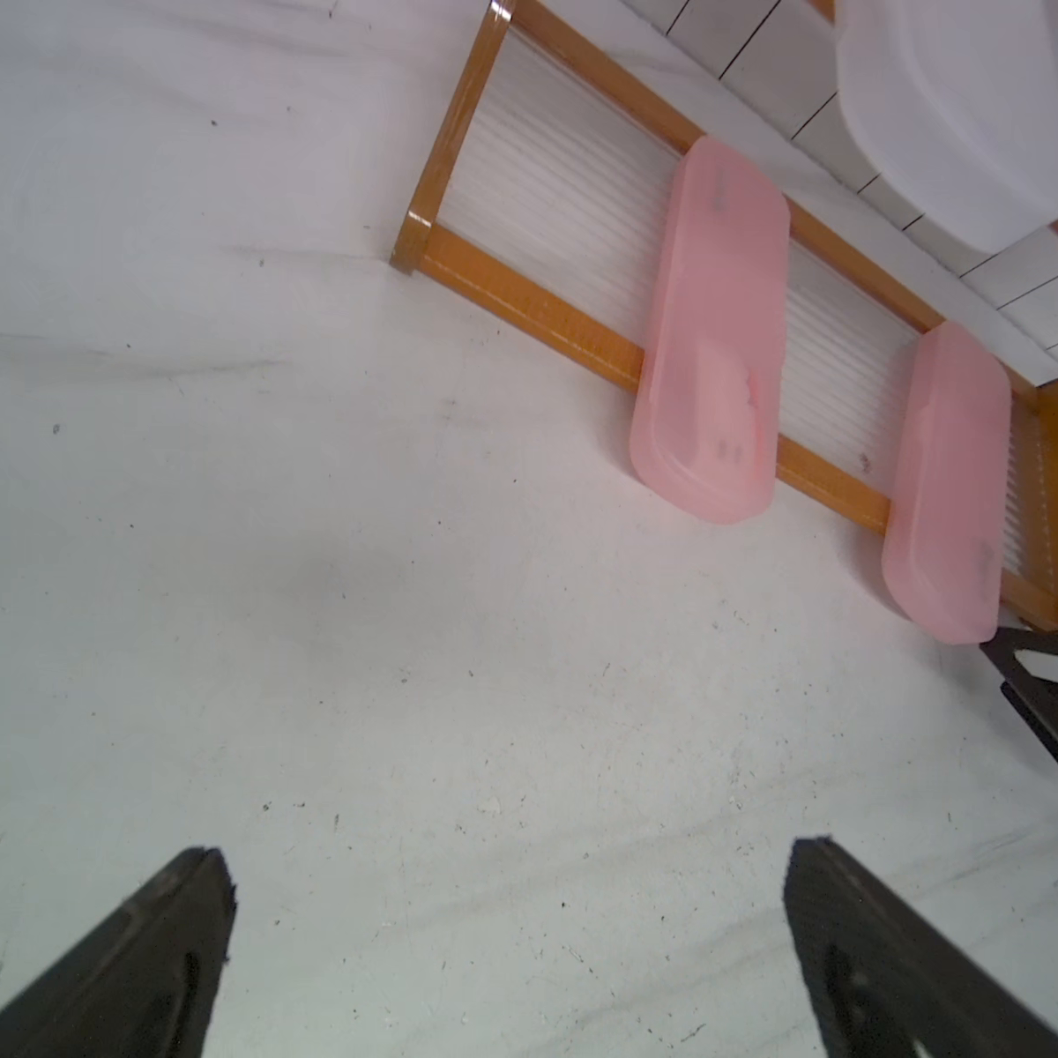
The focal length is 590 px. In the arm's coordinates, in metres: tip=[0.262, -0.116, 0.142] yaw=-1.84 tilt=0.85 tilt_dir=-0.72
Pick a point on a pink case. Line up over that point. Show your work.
Pink case: at (705, 413)
Going straight down, the gripper lands at: (323, 783)
Gap right in the image ≈ 0.164 m
Gap up in the image ≈ 0.150 m
Image right, in the arm's axes = (cos(yaw), sin(yaw)) = (cos(-1.84), sin(-1.84)) = (-0.266, -0.964)
Image up, in the arm's axes = (-sin(yaw), cos(yaw)) = (0.964, -0.266)
Move = gap right × image right + gap up × image up = 0.164 × (-0.266, -0.964) + 0.150 × (0.964, -0.266) = (0.101, -0.198) m
Goal = tip + move = (0.262, -0.116) + (0.101, -0.198) = (0.363, -0.314) m
Distance to move = √(0.101² + (-0.198)²) = 0.222 m
Lined up already (within 0.02 m)? 0.222 ≥ 0.02, so no
